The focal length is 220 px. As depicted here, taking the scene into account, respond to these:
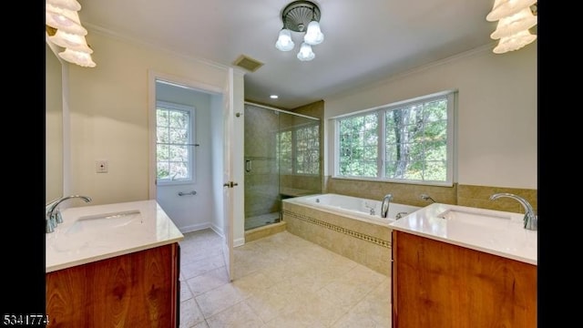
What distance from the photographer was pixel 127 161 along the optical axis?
79.5 inches

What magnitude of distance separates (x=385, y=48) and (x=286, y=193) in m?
2.57

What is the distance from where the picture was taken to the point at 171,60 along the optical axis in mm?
2244

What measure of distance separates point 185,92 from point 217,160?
113 centimetres

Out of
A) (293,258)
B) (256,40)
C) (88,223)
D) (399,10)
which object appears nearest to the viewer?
(88,223)

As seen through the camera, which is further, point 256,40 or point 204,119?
point 204,119

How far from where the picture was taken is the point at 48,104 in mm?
1354

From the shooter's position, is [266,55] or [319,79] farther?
[319,79]

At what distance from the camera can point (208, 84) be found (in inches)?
97.1

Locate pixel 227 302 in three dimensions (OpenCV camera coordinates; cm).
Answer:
(-51, 109, 171)

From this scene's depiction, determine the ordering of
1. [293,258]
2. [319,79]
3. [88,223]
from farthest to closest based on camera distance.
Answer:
1. [319,79]
2. [293,258]
3. [88,223]

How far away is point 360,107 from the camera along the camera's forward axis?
3.26 metres

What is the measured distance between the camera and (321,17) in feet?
5.62

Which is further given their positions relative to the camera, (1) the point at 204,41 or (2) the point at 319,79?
(2) the point at 319,79

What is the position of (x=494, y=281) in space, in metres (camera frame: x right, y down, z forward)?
(0.93, 0.54, 1.00)

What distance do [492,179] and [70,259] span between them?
310 centimetres

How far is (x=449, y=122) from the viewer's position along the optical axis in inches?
97.3

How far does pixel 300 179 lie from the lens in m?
4.04

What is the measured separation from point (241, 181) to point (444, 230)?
2.26 meters

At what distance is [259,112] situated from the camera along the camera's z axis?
3.45 metres

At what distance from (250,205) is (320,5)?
2.67m

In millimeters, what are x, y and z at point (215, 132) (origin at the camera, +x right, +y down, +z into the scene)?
(-1183, -489, 3389)

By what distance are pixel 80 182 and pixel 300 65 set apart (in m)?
2.41
